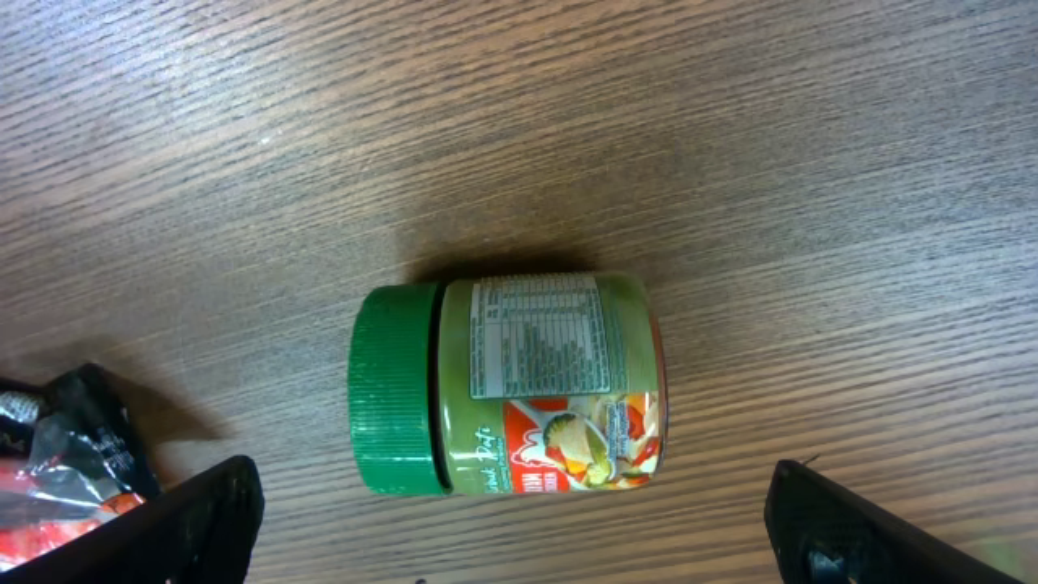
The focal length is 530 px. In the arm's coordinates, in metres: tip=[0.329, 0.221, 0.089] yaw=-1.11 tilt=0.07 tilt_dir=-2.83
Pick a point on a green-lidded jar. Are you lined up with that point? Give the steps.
Green-lidded jar: at (506, 385)
Where the gripper would land: (516, 331)
Gap right in the image ≈ -0.002 m
Gap up in the image ≈ -0.010 m
Image right, in the arm's axes = (cos(yaw), sin(yaw)) = (cos(-1.11), sin(-1.11)) = (0.445, -0.896)
Image up, in the arm's axes = (-sin(yaw), cos(yaw)) = (0.896, 0.445)
Move = gap right × image right + gap up × image up = -0.002 × (0.445, -0.896) + (-0.010) × (0.896, 0.445) = (-0.010, -0.003) m
New position = tip + move = (0.329, 0.221) + (-0.010, -0.003) = (0.319, 0.218) m
Distance to move = √((-0.010)² + (-0.003)²) = 0.010 m
Lined up (within 0.02 m)? 0.010 < 0.02, so yes
